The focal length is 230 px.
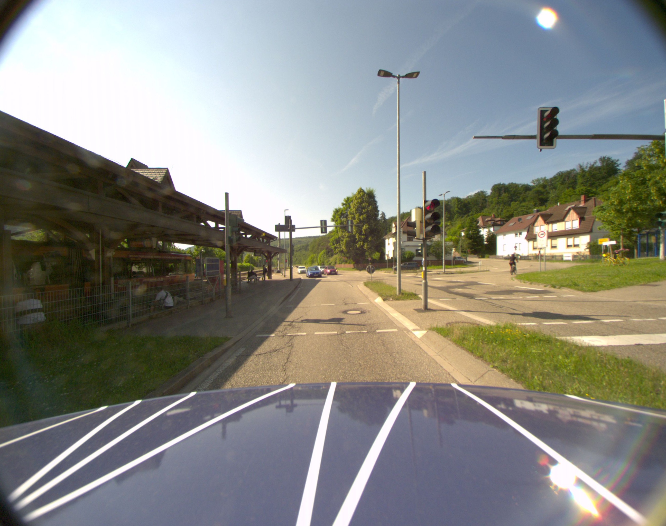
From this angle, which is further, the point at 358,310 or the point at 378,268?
the point at 378,268

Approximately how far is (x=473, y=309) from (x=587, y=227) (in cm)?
5029

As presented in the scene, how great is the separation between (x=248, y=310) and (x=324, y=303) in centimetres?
310

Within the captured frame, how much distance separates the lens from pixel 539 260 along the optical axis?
1822 inches

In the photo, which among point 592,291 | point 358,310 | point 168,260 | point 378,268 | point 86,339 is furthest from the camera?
point 378,268

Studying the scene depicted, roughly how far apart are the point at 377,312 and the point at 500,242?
2546 inches

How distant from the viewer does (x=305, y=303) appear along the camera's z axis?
34.3 ft

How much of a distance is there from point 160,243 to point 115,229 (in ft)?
17.1

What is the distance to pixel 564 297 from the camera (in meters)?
10.2

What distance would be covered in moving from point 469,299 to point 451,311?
131 inches

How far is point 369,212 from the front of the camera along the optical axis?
157 feet

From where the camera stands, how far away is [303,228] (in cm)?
2340

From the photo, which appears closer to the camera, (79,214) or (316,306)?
(79,214)

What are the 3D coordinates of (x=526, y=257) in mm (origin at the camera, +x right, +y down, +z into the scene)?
(40336, -1621, 48975)

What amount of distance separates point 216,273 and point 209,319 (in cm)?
347

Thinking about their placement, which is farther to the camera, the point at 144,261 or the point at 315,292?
the point at 144,261

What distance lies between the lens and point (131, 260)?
57.2 feet

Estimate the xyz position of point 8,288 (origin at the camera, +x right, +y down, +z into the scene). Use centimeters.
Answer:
(-590, 42, 423)

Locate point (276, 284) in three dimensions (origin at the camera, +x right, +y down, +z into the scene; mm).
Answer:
(-5018, 1650, 20286)

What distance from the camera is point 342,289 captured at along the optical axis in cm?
1631

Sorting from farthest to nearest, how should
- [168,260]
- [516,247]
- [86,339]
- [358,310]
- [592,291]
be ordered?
[516,247], [168,260], [592,291], [358,310], [86,339]

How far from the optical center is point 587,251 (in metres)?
38.9

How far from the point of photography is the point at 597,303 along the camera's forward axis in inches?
349
